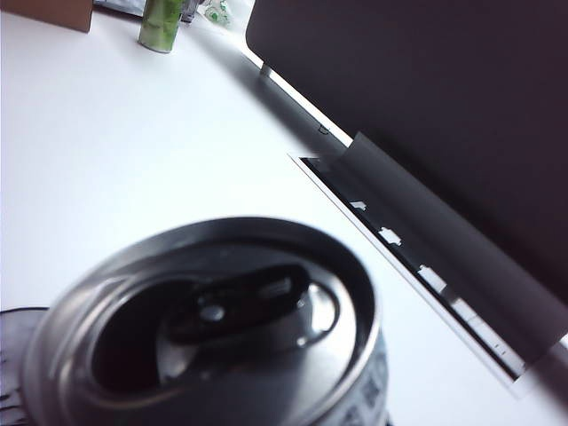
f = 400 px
[request] Estimate the distance between the camera and the spot at pixel <366, 107>.
[reply] about 626mm
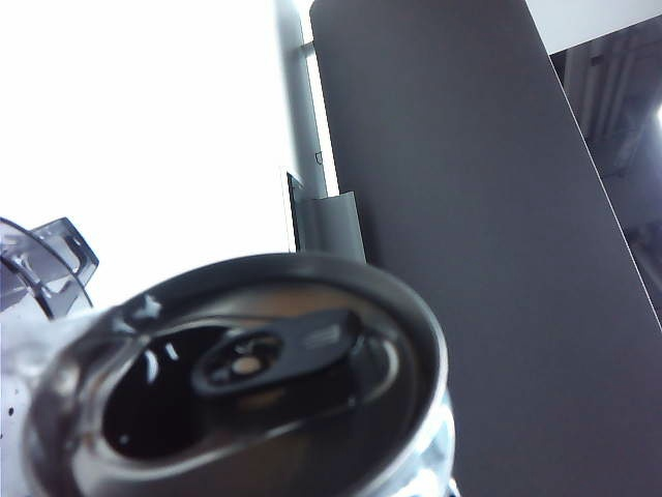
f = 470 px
[request] Estimate the distance between the camera and the spot at pixel <521, 287>.
[reply] about 531mm
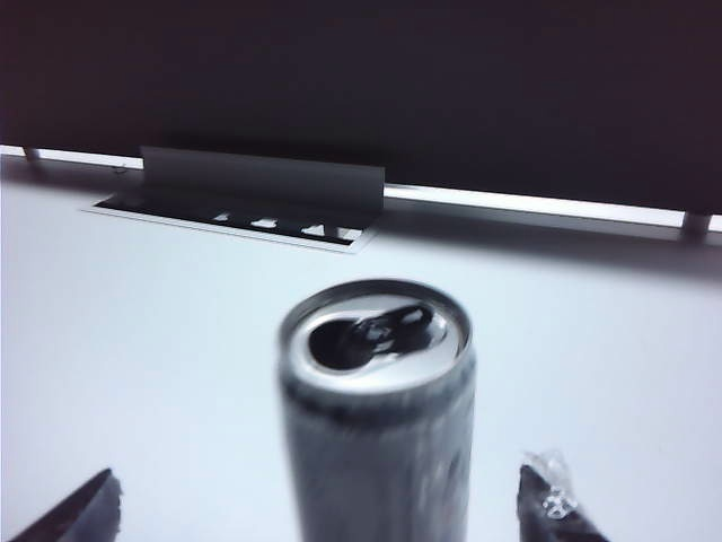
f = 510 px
[request] Estimate the distance between the camera and the spot at pixel <76, 124>.
[reply] about 778mm
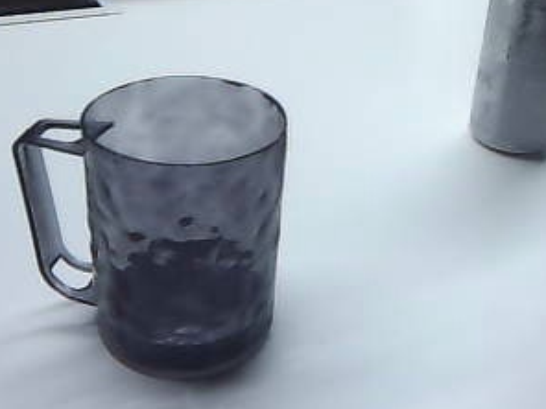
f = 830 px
[request] Estimate the distance between the camera and the spot at pixel <484, 356>.
[reply] about 356mm
